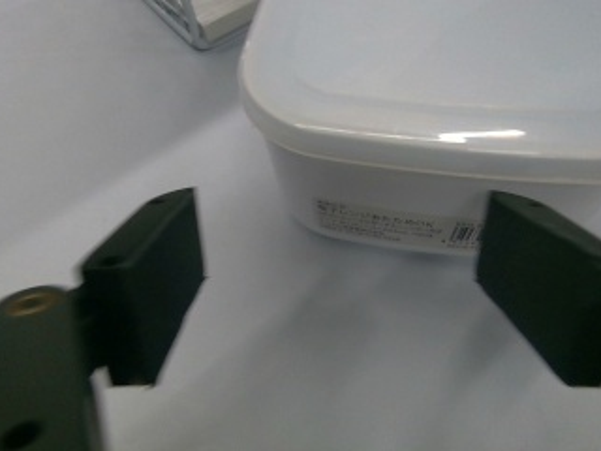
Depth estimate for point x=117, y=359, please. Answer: 79 mm
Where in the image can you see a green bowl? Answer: green bowl not visible
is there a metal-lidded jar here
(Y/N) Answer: N
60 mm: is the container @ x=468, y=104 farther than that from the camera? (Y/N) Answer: Y
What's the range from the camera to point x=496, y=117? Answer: 96 mm
